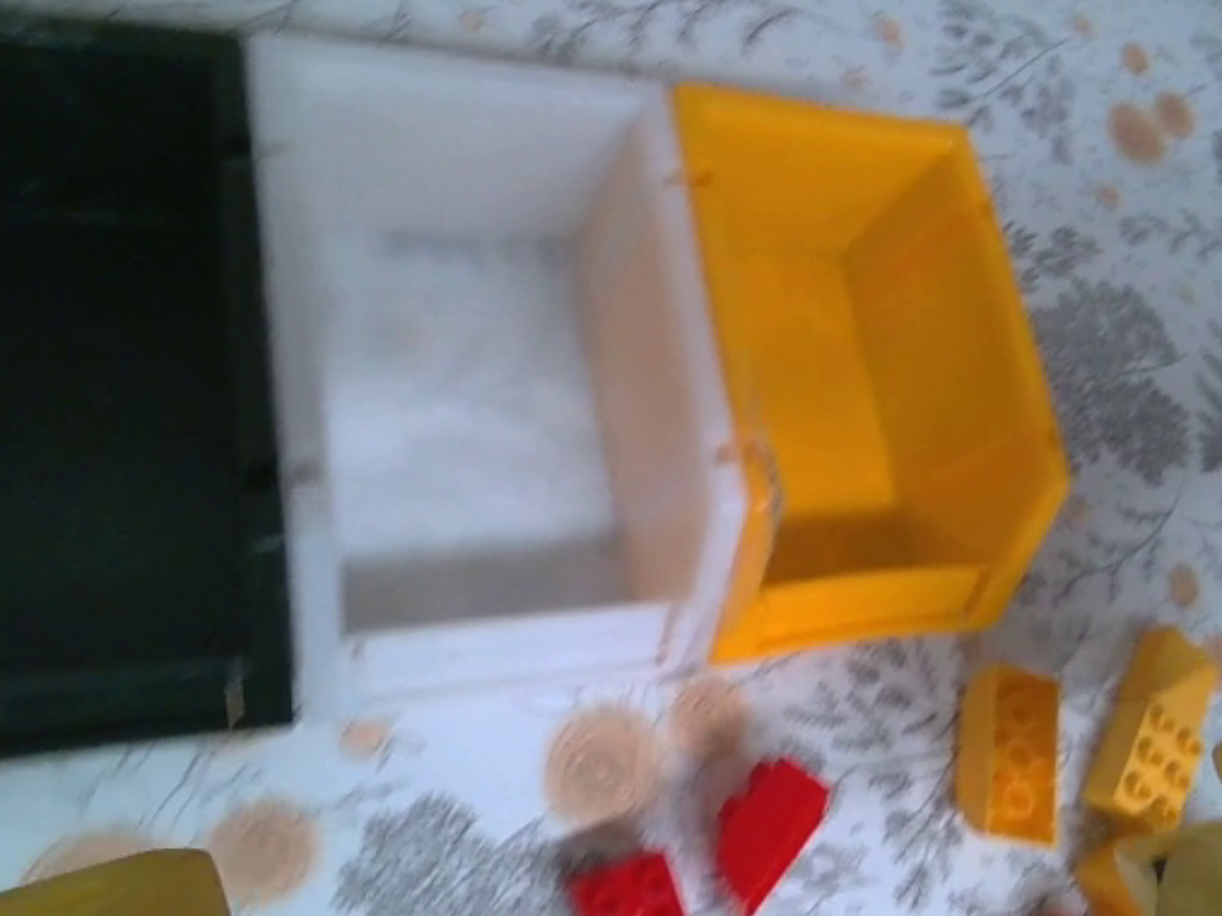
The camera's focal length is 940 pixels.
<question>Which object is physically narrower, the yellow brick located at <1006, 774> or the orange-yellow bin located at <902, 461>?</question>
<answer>the yellow brick</answer>
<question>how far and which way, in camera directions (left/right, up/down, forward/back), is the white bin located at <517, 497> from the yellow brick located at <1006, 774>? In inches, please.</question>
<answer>left 6.9 inches, up 4.0 inches and back 0.9 inches</answer>
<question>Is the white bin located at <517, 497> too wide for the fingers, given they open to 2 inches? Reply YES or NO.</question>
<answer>YES</answer>
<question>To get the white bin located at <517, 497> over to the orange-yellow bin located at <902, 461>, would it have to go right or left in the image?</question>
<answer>right</answer>
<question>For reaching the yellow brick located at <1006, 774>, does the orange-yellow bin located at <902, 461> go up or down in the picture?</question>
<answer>down</answer>
